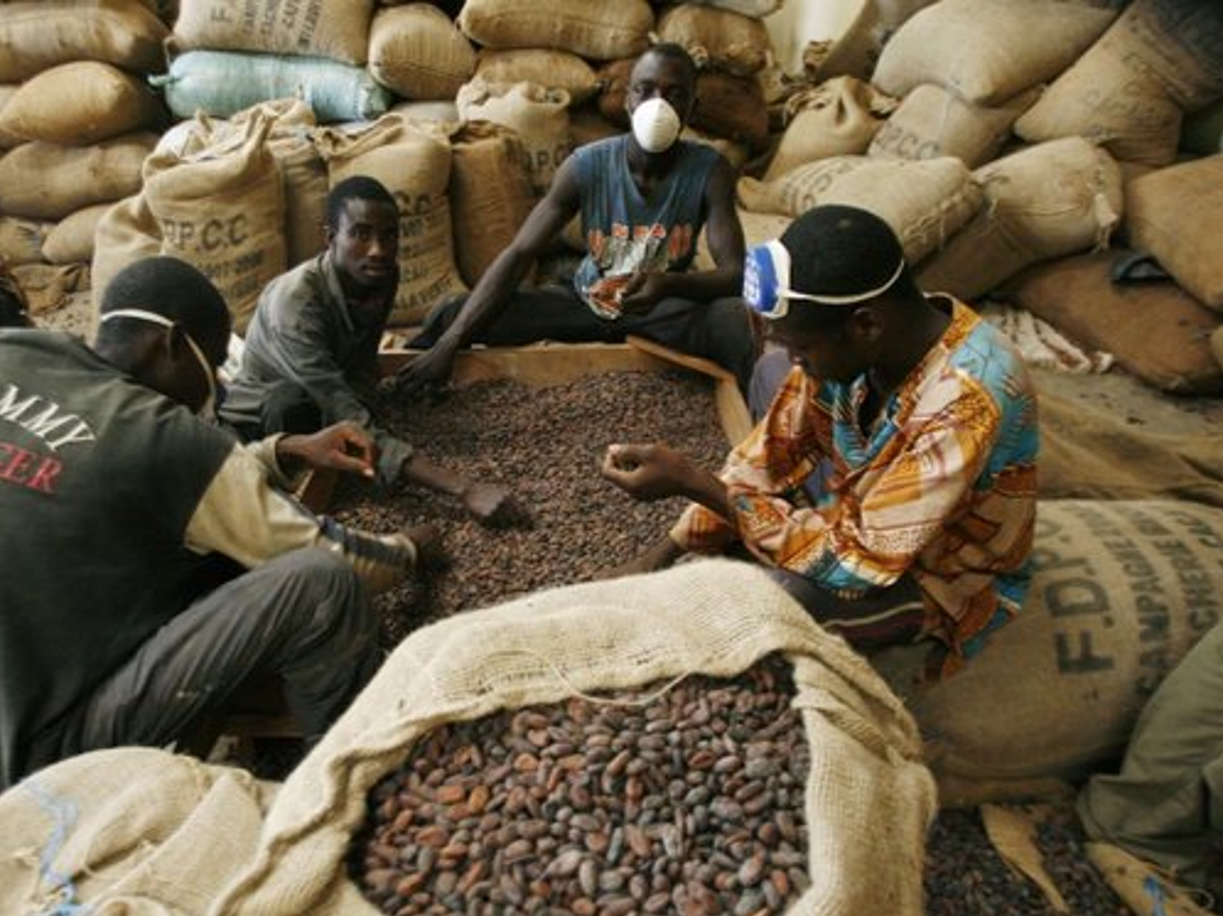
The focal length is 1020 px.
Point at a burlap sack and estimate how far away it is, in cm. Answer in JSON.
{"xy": [880, 195], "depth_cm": 316.9}
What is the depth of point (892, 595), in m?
1.747
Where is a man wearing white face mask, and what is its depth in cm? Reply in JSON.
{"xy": [121, 553], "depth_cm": 166.9}
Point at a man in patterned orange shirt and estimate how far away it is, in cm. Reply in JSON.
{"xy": [882, 448], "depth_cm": 174.3}
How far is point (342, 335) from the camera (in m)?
2.568
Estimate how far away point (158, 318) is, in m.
1.769
